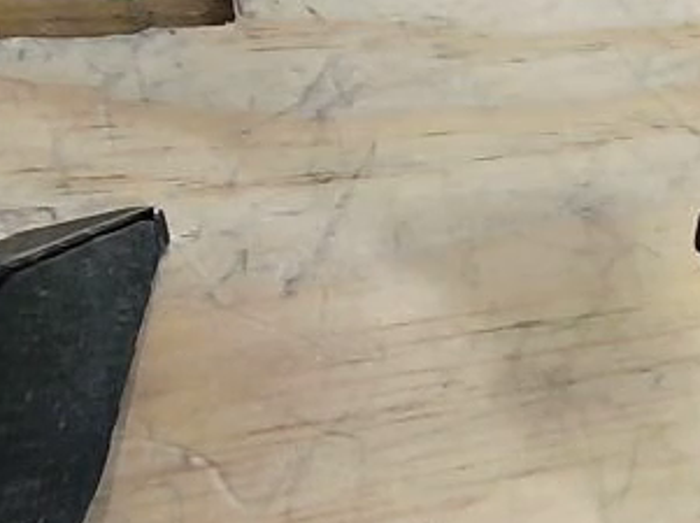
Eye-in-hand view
What's the distance to the spot at (x=343, y=349) from the camera position? Don't use digits.
Answer:
Four inches
Along the viewing direction, how far away is the spot at (x=433, y=3)? Don't use digits.
Answer:
Five inches
Say whether the spot at (x=231, y=54) is located less than 2 inches from the camera that shot this.
Answer:
Nope
Find which of the spot at (x=24, y=396) and the spot at (x=254, y=140) lies farther from the camera.
Answer:
The spot at (x=254, y=140)
I want to know how far the spot at (x=254, y=140) is from the spot at (x=24, y=396). Don't use digits.
Answer:
Two inches
Could you estimate how far the spot at (x=561, y=275) is from the camera? Don't use digits.
Answer:
Four inches
